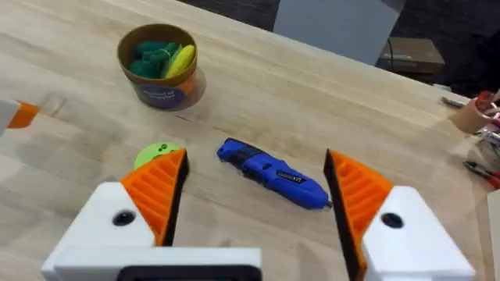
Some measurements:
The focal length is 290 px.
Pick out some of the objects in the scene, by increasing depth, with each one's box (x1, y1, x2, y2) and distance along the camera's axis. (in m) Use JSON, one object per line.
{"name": "blue electric screwdriver", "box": [217, 138, 331, 209], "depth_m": 0.479}
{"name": "green round disc", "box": [134, 142, 180, 169], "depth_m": 0.496}
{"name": "green toy vegetable", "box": [129, 59, 161, 79], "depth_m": 0.505}
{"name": "pen cup", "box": [117, 24, 198, 108], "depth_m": 0.508}
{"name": "green toy vegetable", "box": [142, 43, 177, 62], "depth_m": 0.510}
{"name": "yellow toy vegetable", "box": [165, 44, 195, 79], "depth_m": 0.513}
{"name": "green toy vegetable", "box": [135, 41, 170, 57], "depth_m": 0.537}
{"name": "pen cup", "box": [449, 98, 500, 133], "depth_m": 0.619}
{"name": "cardboard box", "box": [377, 37, 445, 74], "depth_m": 1.851}

